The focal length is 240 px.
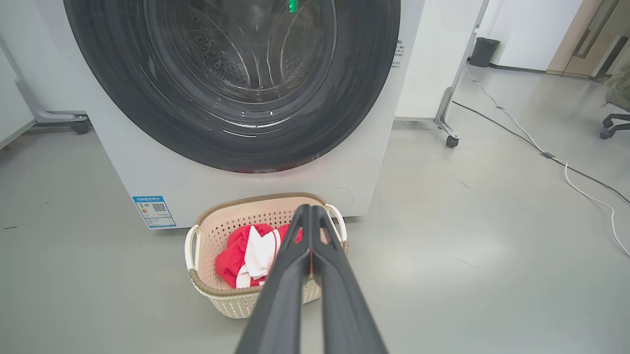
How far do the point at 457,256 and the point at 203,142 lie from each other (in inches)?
25.83

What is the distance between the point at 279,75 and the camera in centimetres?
44.8

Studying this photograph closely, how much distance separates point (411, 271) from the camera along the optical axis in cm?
57.5

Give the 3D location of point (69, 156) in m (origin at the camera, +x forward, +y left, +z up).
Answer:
(0.852, 0.895, 0.070)

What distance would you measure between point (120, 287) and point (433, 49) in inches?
50.21

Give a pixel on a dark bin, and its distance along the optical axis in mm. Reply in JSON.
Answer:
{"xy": [484, 52], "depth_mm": 2732}

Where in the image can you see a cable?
[566, 166]

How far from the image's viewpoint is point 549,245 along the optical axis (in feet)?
2.182

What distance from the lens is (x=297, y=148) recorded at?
1.514 ft

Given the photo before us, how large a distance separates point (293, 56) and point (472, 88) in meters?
2.121

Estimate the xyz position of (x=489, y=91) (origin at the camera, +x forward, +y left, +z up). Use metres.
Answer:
(1.965, -1.457, 0.699)

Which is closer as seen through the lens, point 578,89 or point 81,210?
point 81,210

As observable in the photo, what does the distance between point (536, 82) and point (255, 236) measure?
3230 millimetres

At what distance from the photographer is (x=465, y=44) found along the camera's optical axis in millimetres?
979

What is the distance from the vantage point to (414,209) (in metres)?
0.755

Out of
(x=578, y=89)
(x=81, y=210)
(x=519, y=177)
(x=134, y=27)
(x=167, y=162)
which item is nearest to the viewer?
(x=134, y=27)

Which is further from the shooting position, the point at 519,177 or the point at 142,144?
the point at 519,177

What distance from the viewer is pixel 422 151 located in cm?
105.7

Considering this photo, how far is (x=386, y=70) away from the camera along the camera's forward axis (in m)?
0.379
